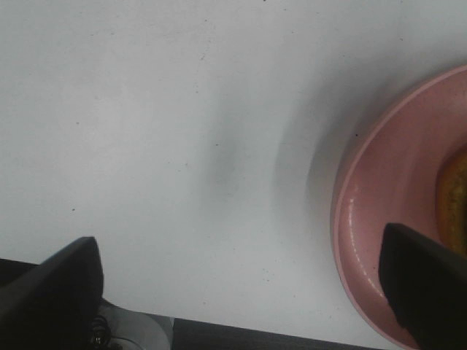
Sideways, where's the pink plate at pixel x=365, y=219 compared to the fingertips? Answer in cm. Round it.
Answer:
10 cm to the right
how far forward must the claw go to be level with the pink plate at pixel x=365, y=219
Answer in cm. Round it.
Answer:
12 cm
